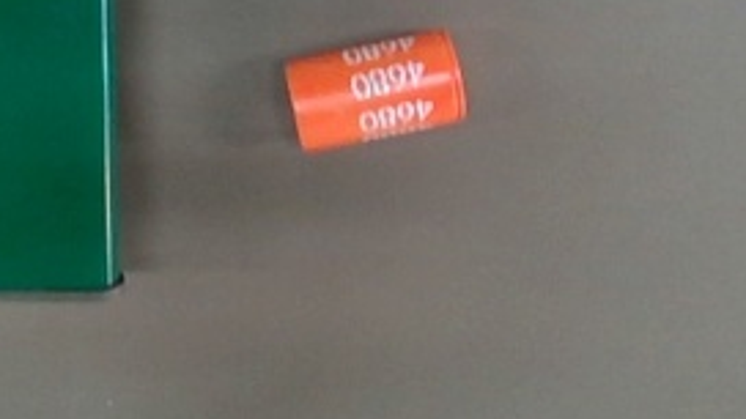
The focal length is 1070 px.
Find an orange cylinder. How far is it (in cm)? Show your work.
Location: (393, 86)
Edge pixels: (294, 107), (458, 74)
Span in the image = √((458 − 294)² + (107 − 74)²) = 167 px
Actual span ≈ 7.9 cm
Depth = focal length × actual span ÷ span in the image = 1070 × 7.9 ÷ 167 = 50.6 cm
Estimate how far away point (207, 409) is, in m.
0.597
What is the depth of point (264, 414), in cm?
59.8
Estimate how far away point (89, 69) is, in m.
0.473
